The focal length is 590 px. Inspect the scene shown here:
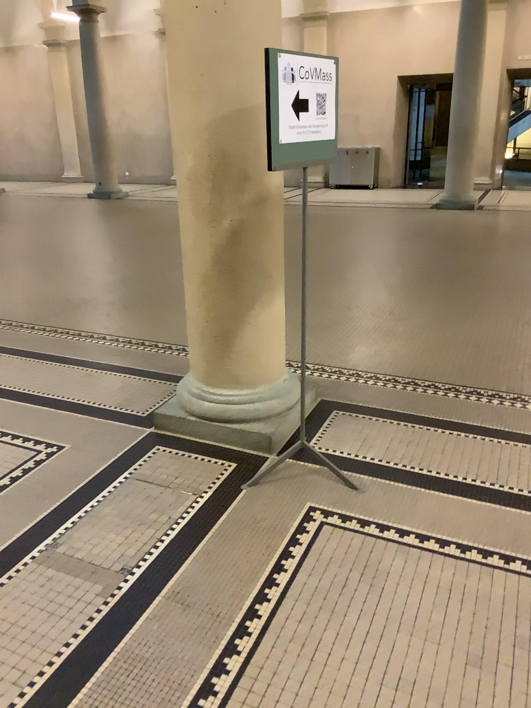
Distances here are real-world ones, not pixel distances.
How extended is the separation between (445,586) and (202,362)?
1.62 metres

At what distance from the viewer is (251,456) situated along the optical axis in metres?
2.97

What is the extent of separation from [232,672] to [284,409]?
1.54 m

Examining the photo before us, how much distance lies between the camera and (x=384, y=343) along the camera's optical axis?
447 centimetres

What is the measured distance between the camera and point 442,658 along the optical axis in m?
1.84

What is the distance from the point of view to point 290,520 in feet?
8.14

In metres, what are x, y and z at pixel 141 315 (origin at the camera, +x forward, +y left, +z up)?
(5.00, 1.05, 0.26)

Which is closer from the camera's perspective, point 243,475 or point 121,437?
point 243,475

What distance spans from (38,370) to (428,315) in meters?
3.13

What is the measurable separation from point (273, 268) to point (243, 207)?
0.36 metres

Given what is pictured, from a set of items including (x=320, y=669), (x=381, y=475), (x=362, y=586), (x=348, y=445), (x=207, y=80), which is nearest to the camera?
(x=320, y=669)

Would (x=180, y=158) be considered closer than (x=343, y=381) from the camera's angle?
Yes

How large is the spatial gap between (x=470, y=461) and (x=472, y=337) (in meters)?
1.79

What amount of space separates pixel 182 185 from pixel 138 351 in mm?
1839

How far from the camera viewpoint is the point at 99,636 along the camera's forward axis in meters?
1.93

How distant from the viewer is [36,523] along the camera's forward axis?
8.20 ft

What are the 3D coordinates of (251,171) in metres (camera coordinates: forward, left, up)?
(2.73, 0.06, 0.81)

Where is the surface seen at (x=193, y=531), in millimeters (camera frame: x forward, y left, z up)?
(2430, 293, -765)

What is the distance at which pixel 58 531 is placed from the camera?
2.44m

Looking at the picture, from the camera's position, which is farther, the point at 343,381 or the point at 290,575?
the point at 343,381

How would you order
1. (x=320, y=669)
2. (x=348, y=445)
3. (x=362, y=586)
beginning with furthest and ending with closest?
(x=348, y=445)
(x=362, y=586)
(x=320, y=669)

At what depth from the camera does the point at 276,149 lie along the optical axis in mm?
2152

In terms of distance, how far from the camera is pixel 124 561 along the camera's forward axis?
227cm
